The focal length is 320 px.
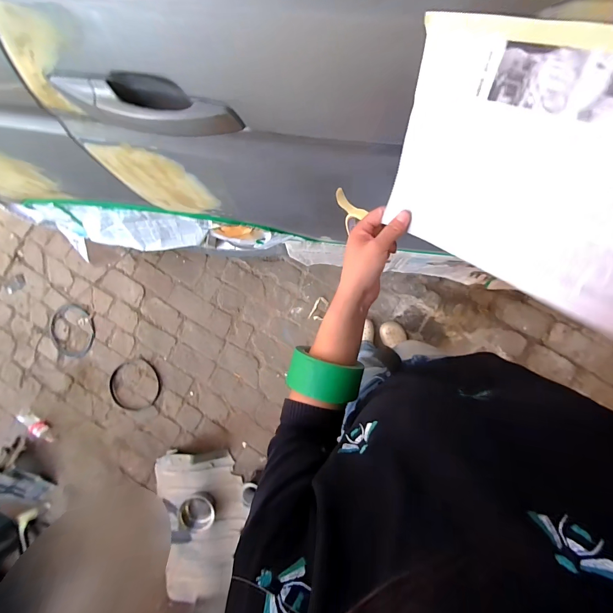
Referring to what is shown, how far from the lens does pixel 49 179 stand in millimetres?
629

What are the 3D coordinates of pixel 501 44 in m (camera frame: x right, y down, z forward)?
(0.156, -0.209, 0.254)

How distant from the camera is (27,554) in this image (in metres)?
1.801

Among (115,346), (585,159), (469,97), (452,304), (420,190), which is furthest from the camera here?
(115,346)

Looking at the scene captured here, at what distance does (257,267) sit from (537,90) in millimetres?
1349

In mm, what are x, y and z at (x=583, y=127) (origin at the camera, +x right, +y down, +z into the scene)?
(206, -133, 237)

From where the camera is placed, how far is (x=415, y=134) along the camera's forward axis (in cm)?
34.1

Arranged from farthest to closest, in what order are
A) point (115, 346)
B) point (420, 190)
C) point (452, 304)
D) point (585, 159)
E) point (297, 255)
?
point (115, 346), point (452, 304), point (297, 255), point (420, 190), point (585, 159)

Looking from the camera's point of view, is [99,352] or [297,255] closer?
[297,255]

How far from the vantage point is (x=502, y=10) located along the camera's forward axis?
316 mm

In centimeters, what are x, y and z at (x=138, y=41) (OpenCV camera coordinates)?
(-19.9, -31.5, 37.9)

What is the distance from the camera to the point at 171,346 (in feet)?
5.238

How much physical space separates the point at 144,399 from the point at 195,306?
0.545 meters

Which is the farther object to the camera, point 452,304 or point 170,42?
point 452,304

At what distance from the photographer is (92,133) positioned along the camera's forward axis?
51.8cm

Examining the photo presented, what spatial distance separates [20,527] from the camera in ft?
5.478

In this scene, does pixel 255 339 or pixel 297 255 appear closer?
pixel 297 255

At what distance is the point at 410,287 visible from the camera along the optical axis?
4.660 ft

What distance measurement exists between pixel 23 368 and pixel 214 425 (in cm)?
114.8

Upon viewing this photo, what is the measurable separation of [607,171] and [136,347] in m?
1.813

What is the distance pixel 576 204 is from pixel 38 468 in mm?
2325

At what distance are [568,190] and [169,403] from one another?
1720mm

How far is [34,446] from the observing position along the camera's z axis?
164.9 cm
